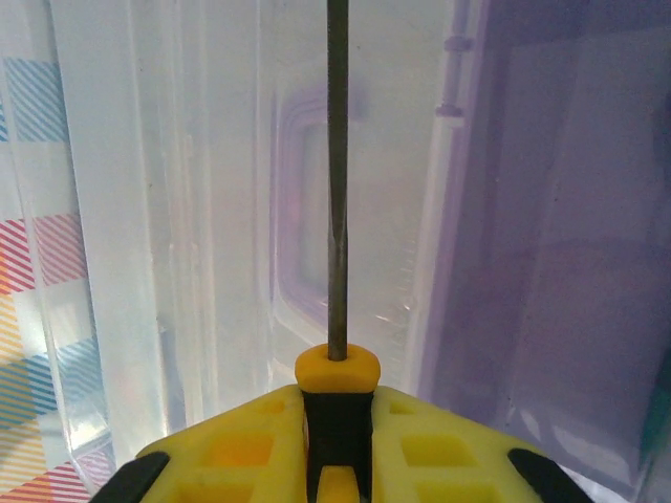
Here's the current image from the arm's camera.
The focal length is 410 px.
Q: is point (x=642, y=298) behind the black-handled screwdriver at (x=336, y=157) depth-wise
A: yes
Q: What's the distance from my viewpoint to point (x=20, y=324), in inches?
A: Point (x=20, y=324) sits about 19.5 inches away.
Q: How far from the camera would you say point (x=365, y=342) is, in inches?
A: 8.9 inches, roughly.
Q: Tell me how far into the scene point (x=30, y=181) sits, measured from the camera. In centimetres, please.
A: It's 47.4 centimetres away.
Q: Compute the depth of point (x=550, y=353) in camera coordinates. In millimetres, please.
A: Roughly 162 millimetres.
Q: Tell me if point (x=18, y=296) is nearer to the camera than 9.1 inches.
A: no
